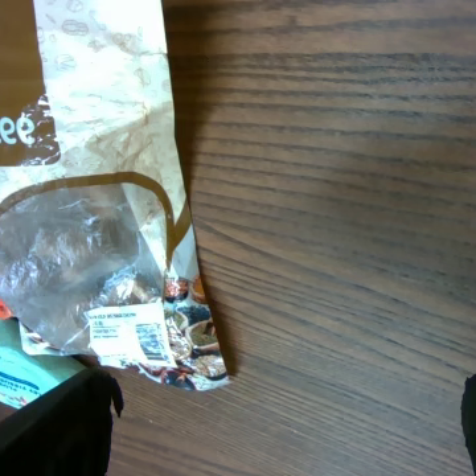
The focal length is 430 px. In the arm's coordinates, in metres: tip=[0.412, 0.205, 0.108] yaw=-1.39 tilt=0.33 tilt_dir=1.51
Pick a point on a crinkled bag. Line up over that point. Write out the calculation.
Crinkled bag: at (29, 156)
Where the gripper would land: (378, 232)
Offset right in the image: about -0.125 m
Offset up in the image: about 0.038 m
Image right, in the arm's axes = (cos(yaw), sin(yaw)) = (cos(-1.39), sin(-1.39)) = (0.180, -0.984)
Image up, in the arm's axes = (-sin(yaw), cos(yaw)) = (0.984, 0.180)
Move = offset right * image right + offset up * image up = -0.125 * (0.180, -0.984) + 0.038 * (0.984, 0.180) = (0.015, 0.130) m
Target = tip + move = (0.412, 0.205) + (0.015, 0.130) = (0.427, 0.335) m
Length of the move = sqrt(0.015^2 + 0.130^2) = 0.131 m
Lined up before the move (within 0.02 m)? 0.131 >= 0.02, so no
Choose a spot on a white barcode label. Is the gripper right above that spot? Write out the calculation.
White barcode label: at (130, 337)
Where the gripper would land: (378, 232)
Offset right in the image: about -0.128 m
Offset up in the image: about -0.068 m
Image right, in the arm's axes = (cos(yaw), sin(yaw)) = (cos(-1.39), sin(-1.39)) = (0.180, -0.984)
Image up, in the arm's axes = (-sin(yaw), cos(yaw)) = (0.984, 0.180)
Move = offset right * image right + offset up * image up = -0.128 * (0.180, -0.984) + (-0.068) * (0.984, 0.180) = (-0.090, 0.114) m
Target = tip + move = (0.412, 0.205) + (-0.090, 0.114) = (0.322, 0.319) m
Length of the move = sqrt((-0.090)^2 + 0.114^2) = 0.145 m
Lined up (within 0.02 m)? 0.145 >= 0.02, so no
